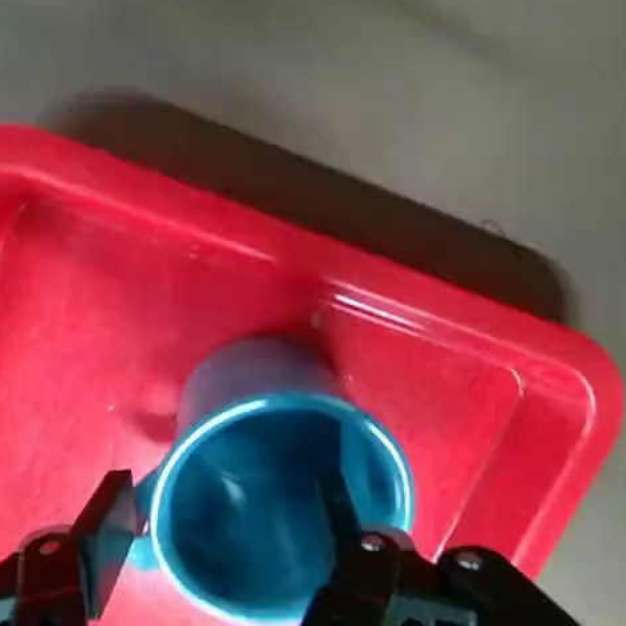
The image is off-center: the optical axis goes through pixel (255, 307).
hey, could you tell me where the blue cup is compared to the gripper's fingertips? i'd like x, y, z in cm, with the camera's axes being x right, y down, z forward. [0.4, 2.3, 2.0]
